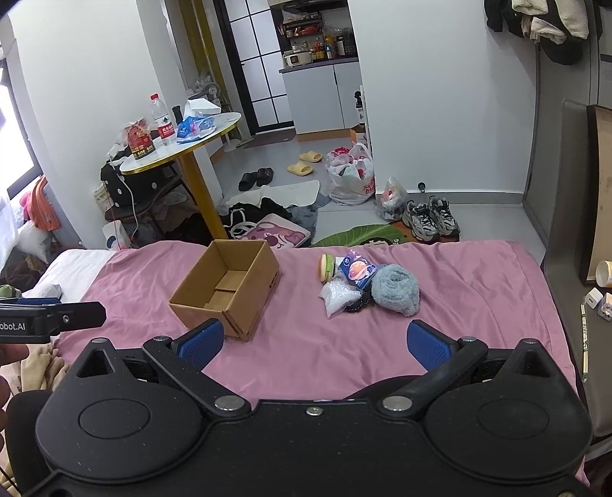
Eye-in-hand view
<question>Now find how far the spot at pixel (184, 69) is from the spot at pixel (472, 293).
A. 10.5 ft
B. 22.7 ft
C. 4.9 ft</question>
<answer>A</answer>
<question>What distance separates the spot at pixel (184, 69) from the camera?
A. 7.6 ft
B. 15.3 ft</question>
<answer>A</answer>
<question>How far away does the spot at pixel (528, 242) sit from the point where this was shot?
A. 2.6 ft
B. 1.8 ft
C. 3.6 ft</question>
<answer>C</answer>
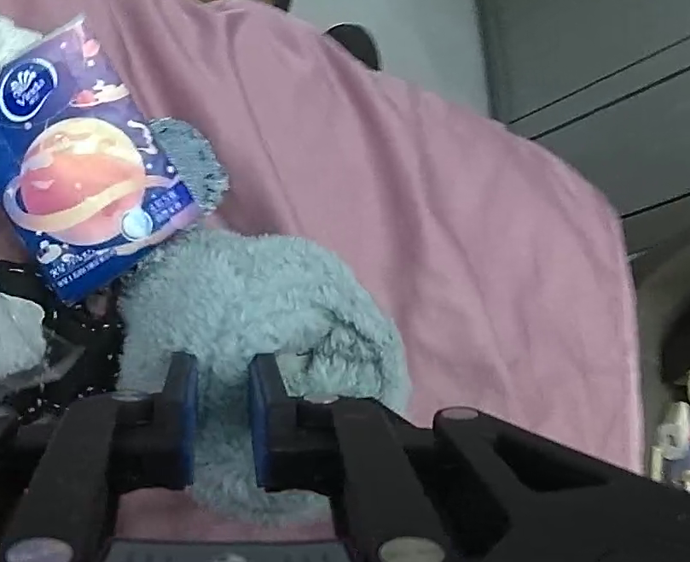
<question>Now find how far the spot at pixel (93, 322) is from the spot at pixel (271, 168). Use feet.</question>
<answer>0.3 ft</answer>
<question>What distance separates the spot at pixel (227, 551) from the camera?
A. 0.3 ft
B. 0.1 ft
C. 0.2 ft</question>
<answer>C</answer>
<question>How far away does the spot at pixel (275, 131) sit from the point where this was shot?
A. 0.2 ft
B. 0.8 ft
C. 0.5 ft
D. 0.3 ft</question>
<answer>B</answer>
